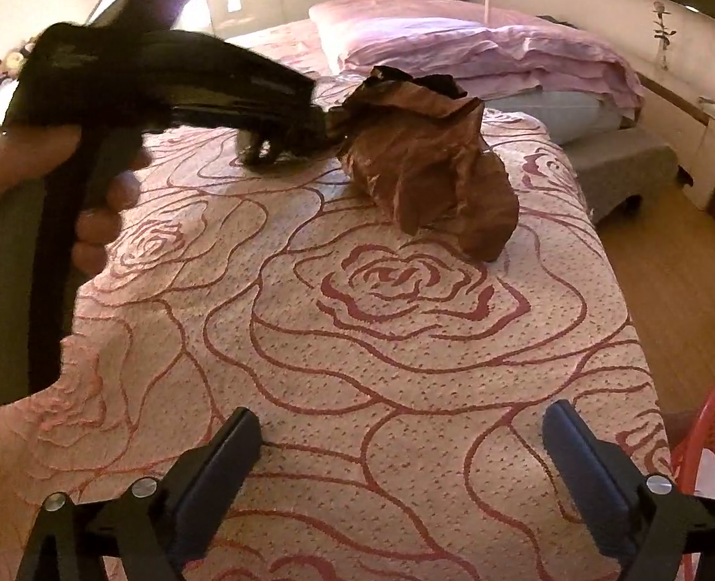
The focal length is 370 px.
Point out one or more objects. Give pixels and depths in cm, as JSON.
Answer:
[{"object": "black bag", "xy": [267, 149], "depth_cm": 22.1}, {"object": "brown bag", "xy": [435, 170], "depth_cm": 14.5}]

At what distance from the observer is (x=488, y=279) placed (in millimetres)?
146

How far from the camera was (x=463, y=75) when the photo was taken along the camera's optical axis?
0.686 m

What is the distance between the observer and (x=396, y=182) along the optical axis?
15.6cm

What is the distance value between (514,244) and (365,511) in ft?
0.420

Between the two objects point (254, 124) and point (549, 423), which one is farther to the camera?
point (254, 124)

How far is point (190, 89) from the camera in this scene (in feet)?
0.348

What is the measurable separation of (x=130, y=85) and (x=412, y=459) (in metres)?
0.149

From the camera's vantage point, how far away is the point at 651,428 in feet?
0.302

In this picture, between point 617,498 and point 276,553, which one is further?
point 276,553

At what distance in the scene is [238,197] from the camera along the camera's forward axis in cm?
20.9

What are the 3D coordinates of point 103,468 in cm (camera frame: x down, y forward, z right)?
(6.8, 11.0, -10.5)

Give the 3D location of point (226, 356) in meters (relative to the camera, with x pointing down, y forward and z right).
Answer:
(0.025, 0.138, -0.052)

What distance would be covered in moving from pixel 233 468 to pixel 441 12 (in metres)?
1.191

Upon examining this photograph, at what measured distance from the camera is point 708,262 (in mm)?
817

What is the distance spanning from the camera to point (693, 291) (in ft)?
2.504

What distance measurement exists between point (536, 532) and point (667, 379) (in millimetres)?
884

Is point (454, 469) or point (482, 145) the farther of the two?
point (482, 145)
